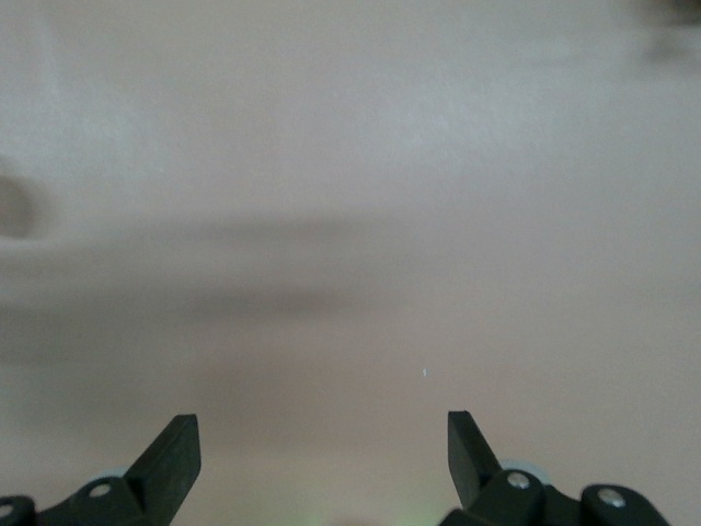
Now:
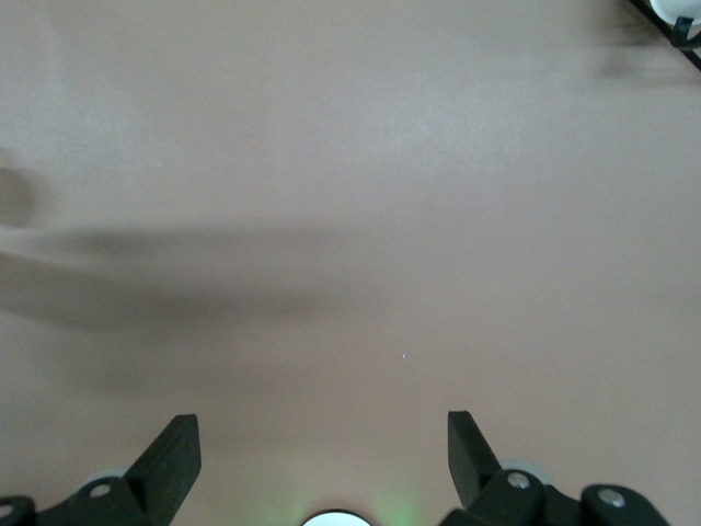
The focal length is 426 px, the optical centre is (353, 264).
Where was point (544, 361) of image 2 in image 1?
[580, 378]
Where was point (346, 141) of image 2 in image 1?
[360, 141]
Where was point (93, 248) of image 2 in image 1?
[95, 258]
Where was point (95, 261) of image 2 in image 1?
[97, 272]
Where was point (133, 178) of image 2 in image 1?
[133, 184]
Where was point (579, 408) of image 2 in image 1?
[619, 429]
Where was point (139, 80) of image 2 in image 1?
[138, 80]
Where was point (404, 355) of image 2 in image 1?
[425, 371]
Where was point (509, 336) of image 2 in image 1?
[541, 352]
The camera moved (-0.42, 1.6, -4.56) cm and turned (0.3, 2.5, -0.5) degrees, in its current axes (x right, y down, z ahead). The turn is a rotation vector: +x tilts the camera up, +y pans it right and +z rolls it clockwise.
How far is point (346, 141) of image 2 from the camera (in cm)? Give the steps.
In image 1: (360, 141)
Lens distortion: small
With the camera's turn undone = (360, 141) rotated by (-0.3, -2.5, 0.5) degrees = (342, 143)
Disparity in x = 342 - 346 = -4 px, too small to triangulate
Estimated depth ≈ 56.1 cm
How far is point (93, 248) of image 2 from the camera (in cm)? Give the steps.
In image 1: (95, 258)
Lens distortion: small
With the camera's turn undone = (95, 258) rotated by (-0.3, -2.5, 0.5) degrees = (69, 258)
Disparity in x = 69 - 93 = -24 px
Pixels from centre = 69 - 353 = -284 px
Depth = (focal length · move right - pixels from centre · move ahead) / disparity = (426 · (-0.42) - (-284) · (-4.56)) / (-24) = (-178.92 - 1295.04) / (-24) = -1473.96 / (-24) = 61.4 cm
